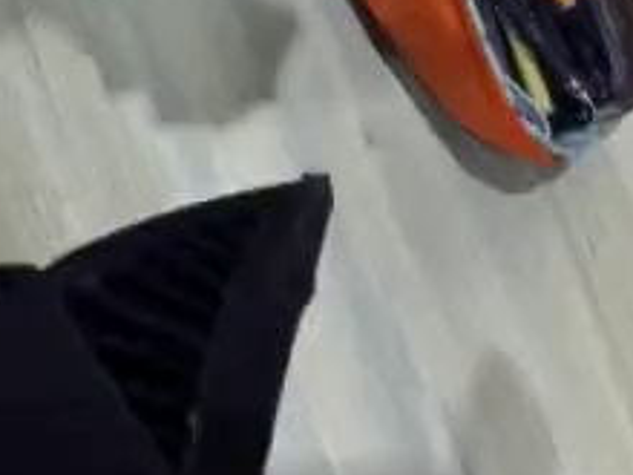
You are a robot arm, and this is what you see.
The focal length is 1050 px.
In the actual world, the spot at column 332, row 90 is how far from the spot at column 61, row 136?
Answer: A straight line from the spot at column 332, row 90 to the spot at column 61, row 136 would be 12.2 cm long.
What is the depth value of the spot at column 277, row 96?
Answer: Along the camera's viewing axis, the spot at column 277, row 96 is 52.2 cm out.
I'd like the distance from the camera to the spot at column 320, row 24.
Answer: From the lens, the spot at column 320, row 24 is about 52.8 cm away.
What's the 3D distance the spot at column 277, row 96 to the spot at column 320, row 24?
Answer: Measured in 3D, the distance from the spot at column 277, row 96 to the spot at column 320, row 24 is 4.2 cm.
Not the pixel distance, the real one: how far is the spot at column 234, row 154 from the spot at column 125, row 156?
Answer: Measured in 3D, the distance from the spot at column 234, row 154 to the spot at column 125, row 156 is 4.8 cm.
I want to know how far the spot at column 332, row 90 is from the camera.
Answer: The range from the camera to the spot at column 332, row 90 is 52.5 cm.
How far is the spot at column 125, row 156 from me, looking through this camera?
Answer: The z-distance from the camera to the spot at column 125, row 156 is 51.3 cm.
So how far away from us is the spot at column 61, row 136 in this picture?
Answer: The estimated depth of the spot at column 61, row 136 from the camera is 51.2 cm.
